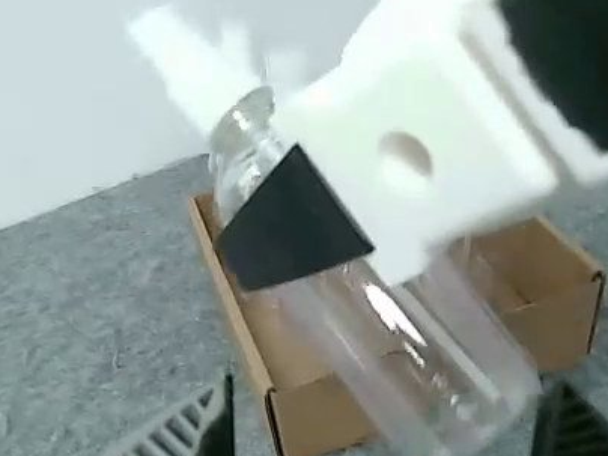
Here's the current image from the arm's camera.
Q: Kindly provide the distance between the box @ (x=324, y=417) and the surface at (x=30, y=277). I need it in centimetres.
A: 22.4 cm.
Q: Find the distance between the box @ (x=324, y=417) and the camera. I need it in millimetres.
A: 253 mm.
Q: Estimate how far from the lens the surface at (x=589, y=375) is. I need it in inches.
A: 10.7 in.
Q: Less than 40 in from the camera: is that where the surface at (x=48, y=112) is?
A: Yes.
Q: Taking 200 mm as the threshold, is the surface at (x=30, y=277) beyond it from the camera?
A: Yes.
